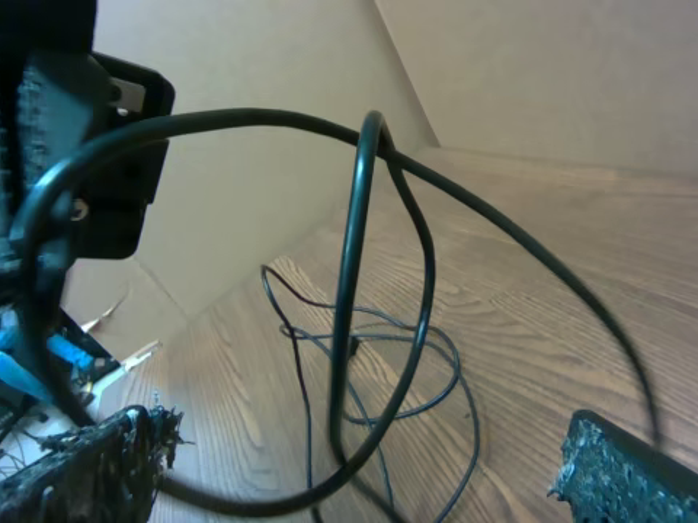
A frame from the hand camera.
Report the depth value at pixel <262, 32>.
(A) 178.4 cm
(B) 85.7 cm
(C) 371.1 cm
Answer: (B)
Say the depth of pixel <377, 480>.
(A) 27.5 cm
(B) 40.8 cm
Answer: (B)
Seen from the camera, which is farther off, pixel <175, 195> or pixel <575, 345>?
(A) pixel <175, 195>
(B) pixel <575, 345>
Answer: (A)
Estimate the distance from the camera to pixel <274, 198>.
(A) 407.8 cm
(B) 93.7 cm
(C) 44.9 cm
(D) 195.5 cm
Answer: (B)
So which is further, pixel <560, 166> or pixel <614, 439>?
(A) pixel <560, 166>
(B) pixel <614, 439>
Answer: (A)
I'd like to know the distance between pixel <377, 480> and pixel <175, 195>.
(A) 124.9 cm
(B) 238.0 cm
(C) 65.5 cm
(D) 453.6 cm
Answer: (C)
Between pixel <614, 439> and pixel <262, 32>, how far is it?
(A) 196.1 cm
(B) 134.4 cm
(C) 92.1 cm
(D) 63.2 cm
Answer: (C)
what's the real distance pixel <575, 345> to pixel <274, 198>
(A) 66.4 cm
(B) 104.0 cm
Answer: (A)
